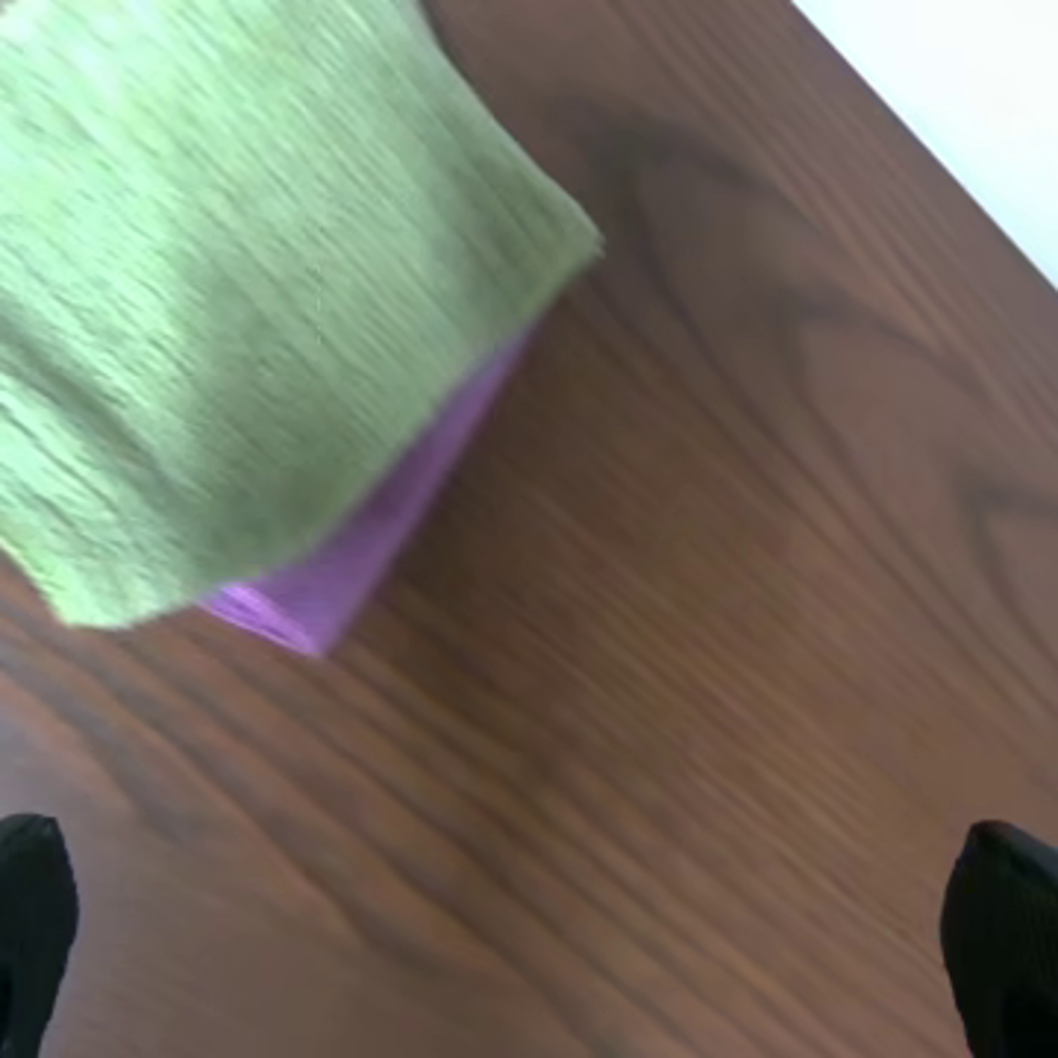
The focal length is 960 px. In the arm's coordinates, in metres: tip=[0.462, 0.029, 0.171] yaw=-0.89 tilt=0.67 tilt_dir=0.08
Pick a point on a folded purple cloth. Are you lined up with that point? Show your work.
Folded purple cloth: pixel (362, 545)
Spot straight below the gripper: (221, 701)
Error right in the picture: about 0.032 m
Error up in the picture: about 0.042 m
Picture right, in the arm's axes = (cos(yaw), sin(yaw)) = (cos(-0.89), sin(-0.89)) = (0.629, -0.777)
Picture up, in the arm's axes = (-sin(yaw), cos(yaw)) = (0.777, 0.629)
Move = error right * picture right + error up * picture up = 0.032 * (0.629, -0.777) + 0.042 * (0.777, 0.629) = (0.053, 0.002) m
Target = tip + move = (0.462, 0.029) + (0.053, 0.002) = (0.515, 0.031) m
Length of the move = sqrt(0.053^2 + 0.002^2) = 0.053 m
Lined up (within 0.02 m)? 0.053 >= 0.02, so no
